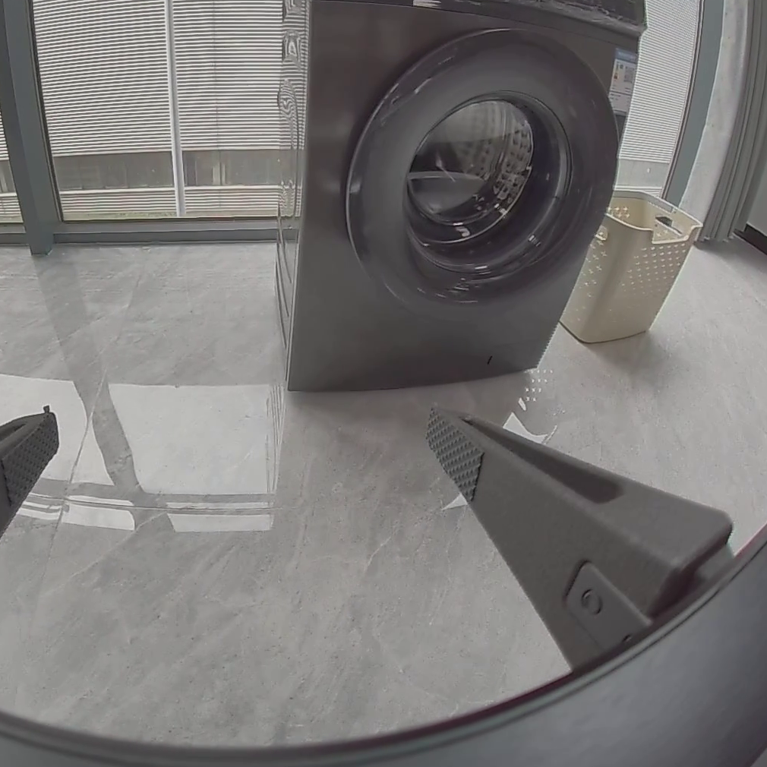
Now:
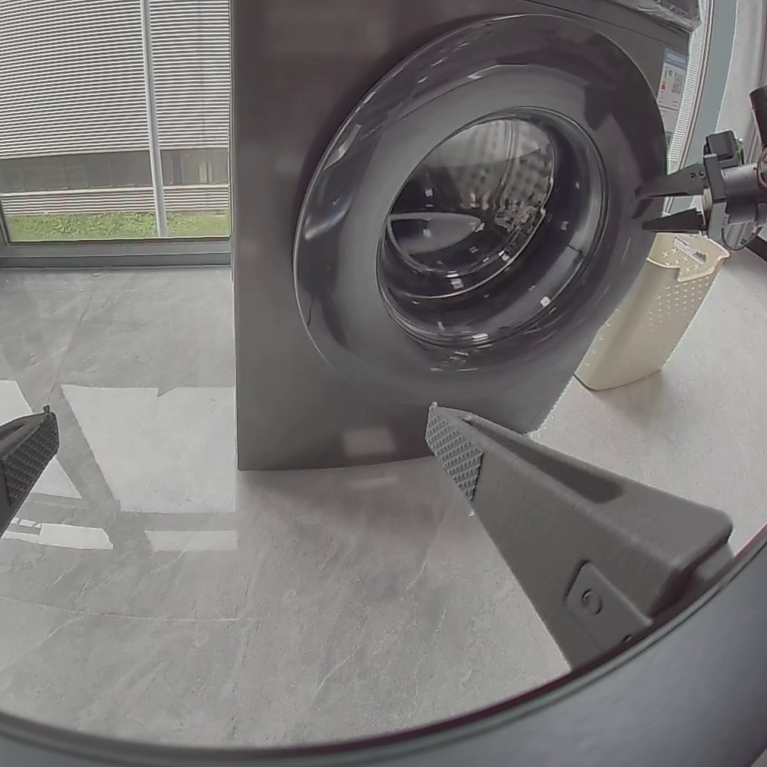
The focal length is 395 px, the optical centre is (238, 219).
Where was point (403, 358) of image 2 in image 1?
[422, 284]
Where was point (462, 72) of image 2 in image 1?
[458, 67]
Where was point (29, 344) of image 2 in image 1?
[92, 303]
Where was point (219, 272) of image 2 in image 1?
[256, 245]
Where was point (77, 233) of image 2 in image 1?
[126, 213]
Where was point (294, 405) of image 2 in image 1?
[338, 326]
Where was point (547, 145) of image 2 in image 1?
[526, 123]
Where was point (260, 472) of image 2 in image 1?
[306, 393]
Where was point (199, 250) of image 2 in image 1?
[239, 227]
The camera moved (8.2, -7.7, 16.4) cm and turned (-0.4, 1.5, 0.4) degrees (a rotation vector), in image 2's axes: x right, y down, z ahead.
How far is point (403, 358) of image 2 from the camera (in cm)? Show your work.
Same point in image 1: (422, 284)
Lens distortion: too large to triangulate
Depth: about 47.9 cm
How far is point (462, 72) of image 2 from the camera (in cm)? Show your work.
Same point in image 1: (458, 67)
Lens distortion: too large to triangulate
Depth: about 32.7 cm
